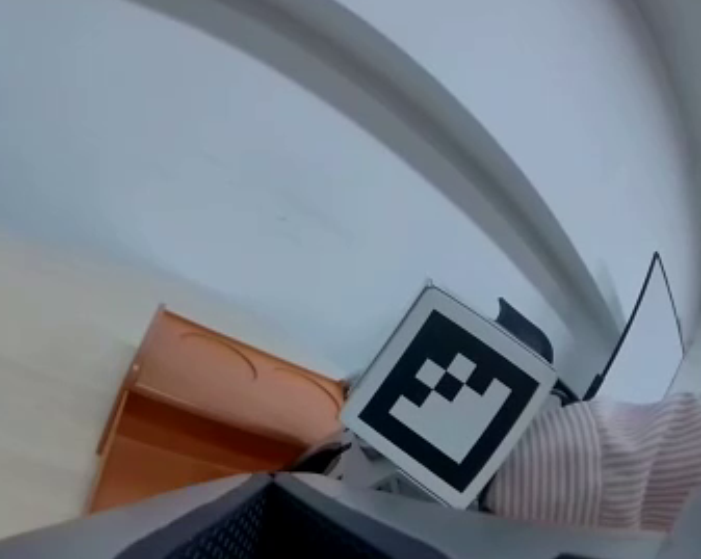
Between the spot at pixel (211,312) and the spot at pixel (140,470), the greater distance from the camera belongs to the spot at pixel (211,312).
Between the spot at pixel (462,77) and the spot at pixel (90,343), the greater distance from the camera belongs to the spot at pixel (462,77).
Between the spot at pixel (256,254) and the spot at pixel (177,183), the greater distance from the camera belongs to the spot at pixel (256,254).
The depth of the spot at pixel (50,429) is 0.152m.
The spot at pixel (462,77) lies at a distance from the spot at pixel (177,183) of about 0.756m.
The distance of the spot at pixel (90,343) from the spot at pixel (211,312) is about 0.344m.
